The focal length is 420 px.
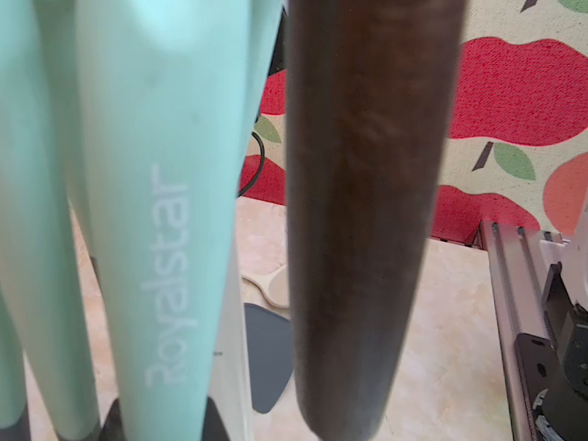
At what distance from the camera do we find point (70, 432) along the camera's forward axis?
0.253 ft

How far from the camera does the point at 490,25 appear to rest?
0.596 m

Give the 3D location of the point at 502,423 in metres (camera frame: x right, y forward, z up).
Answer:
(0.175, 0.481, -0.169)

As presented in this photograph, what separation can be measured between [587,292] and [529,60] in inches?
14.01

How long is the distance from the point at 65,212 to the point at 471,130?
67.4 centimetres

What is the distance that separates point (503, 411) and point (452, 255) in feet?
0.712

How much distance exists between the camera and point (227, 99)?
5.2cm

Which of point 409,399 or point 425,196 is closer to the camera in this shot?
point 425,196

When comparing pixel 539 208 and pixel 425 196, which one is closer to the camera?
pixel 425 196

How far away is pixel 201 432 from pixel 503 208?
2.325 ft

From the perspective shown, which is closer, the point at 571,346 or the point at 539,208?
the point at 571,346

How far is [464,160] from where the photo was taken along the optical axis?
696mm

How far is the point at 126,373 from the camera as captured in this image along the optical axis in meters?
0.064

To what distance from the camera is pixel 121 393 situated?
6.7 centimetres

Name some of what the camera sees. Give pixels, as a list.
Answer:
- mint handle [160,198]
- dark wooden handle [371,133]

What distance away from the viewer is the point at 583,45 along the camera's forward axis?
1.952ft

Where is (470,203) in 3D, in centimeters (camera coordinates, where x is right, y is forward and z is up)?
(24.1, 73.1, 2.8)

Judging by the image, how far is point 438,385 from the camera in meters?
0.501
